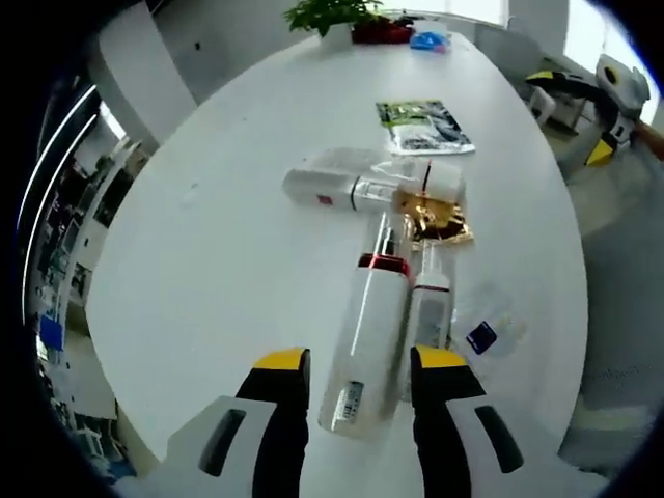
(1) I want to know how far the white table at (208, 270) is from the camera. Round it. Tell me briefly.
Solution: Close to 22 cm.
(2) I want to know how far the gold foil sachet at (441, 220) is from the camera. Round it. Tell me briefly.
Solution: Close to 19 cm.
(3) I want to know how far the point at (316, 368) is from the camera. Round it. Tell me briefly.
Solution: Close to 16 cm.
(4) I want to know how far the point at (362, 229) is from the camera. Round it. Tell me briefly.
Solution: Close to 21 cm.
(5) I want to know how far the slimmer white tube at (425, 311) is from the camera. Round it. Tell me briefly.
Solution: Close to 14 cm.
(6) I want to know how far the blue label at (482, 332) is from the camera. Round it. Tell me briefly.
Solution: Close to 15 cm.
